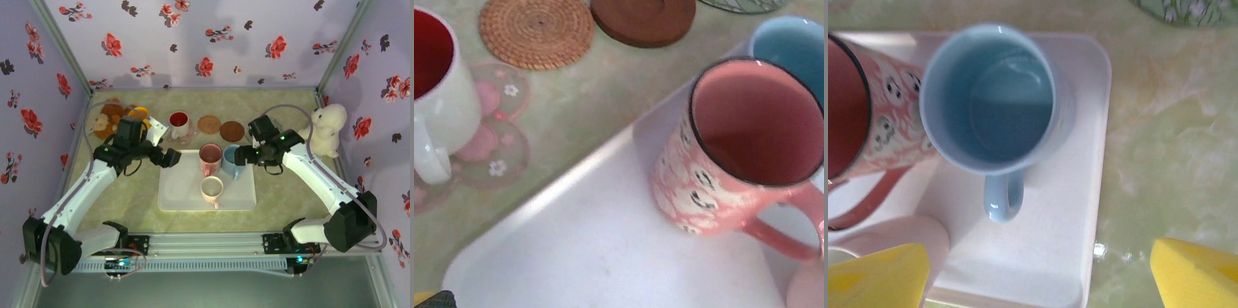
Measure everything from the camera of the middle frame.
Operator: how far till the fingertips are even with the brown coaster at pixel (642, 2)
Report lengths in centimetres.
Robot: about 36 cm
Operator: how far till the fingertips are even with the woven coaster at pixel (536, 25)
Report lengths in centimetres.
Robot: about 32 cm
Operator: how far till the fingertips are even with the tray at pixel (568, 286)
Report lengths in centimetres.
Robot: about 13 cm
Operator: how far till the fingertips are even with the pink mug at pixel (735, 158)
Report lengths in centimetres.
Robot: about 21 cm
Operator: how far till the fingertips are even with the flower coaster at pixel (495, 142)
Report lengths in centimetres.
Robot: about 22 cm
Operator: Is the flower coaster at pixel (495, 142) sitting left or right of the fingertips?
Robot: left
